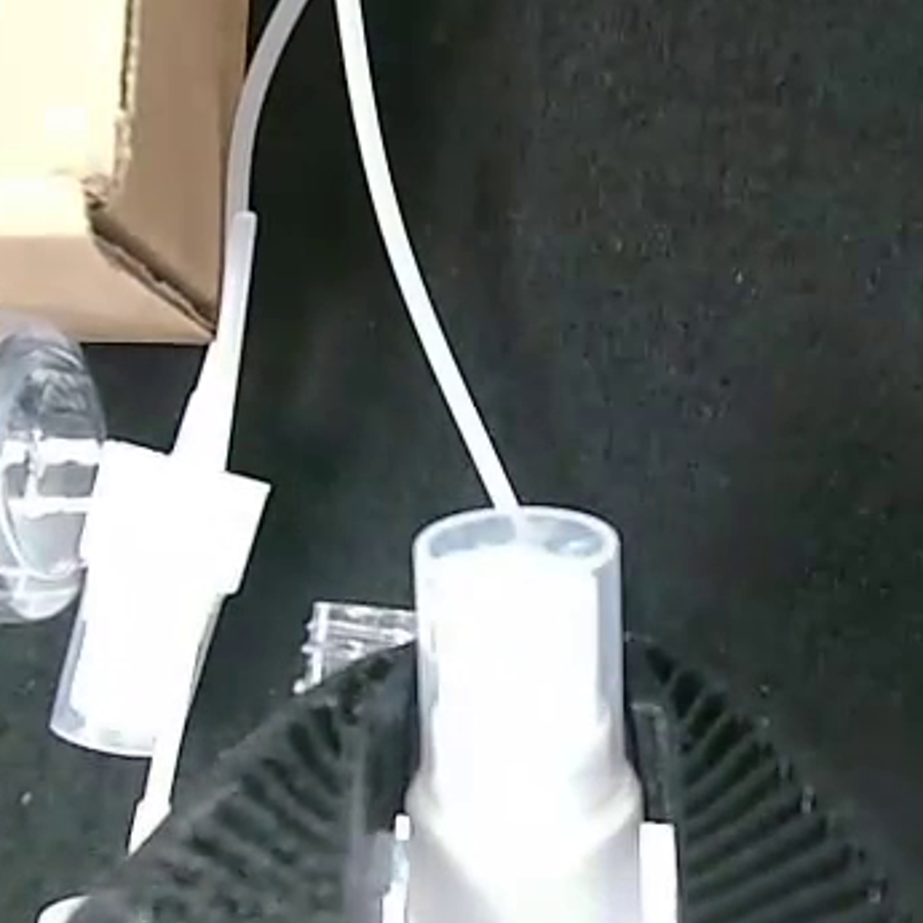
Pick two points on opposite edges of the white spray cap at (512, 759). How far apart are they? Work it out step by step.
Real span: about 2.0 cm
Edges: (424, 759), (624, 759)
Span in pixels = 624 - 424 = 200 px
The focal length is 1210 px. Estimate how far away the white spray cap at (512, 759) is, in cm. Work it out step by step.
Distance from the camera = focal length * real span / span in pixels = 1210 * 2.0 / 200 = 12.1 cm
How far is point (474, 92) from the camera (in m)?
0.184
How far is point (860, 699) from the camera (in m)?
0.175
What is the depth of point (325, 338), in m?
0.181
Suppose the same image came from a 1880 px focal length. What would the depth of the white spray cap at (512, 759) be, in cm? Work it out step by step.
Distance from the camera = focal length * real span / span in pixels = 1880 * 2.0 / 200 = 18.8 cm
